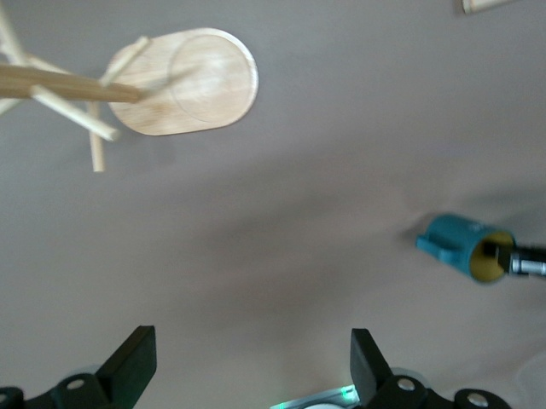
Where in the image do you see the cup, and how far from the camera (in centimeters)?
[465, 246], 45.3 centimeters

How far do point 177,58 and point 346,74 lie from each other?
0.802 ft

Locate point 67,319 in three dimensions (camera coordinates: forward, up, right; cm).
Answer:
(58.1, -19.9, -36.9)

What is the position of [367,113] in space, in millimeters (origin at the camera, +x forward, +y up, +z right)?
(508, 146, 141)

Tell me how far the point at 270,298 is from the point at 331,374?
0.220 m

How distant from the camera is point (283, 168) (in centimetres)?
52.6

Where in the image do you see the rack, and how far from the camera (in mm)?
(183, 80), 471 mm

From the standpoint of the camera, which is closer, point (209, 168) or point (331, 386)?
point (209, 168)

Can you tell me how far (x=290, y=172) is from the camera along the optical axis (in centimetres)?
52.9

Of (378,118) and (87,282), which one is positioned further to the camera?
(87,282)

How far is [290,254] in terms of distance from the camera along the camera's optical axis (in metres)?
0.573

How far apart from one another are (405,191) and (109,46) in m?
0.499

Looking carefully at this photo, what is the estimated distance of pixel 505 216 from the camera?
1.902ft

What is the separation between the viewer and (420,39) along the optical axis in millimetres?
481

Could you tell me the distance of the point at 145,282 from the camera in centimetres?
57.1

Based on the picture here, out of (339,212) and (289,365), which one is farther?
(289,365)

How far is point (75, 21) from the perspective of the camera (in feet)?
1.457

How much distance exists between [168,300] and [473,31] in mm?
650

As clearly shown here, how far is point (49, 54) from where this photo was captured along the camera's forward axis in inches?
17.89
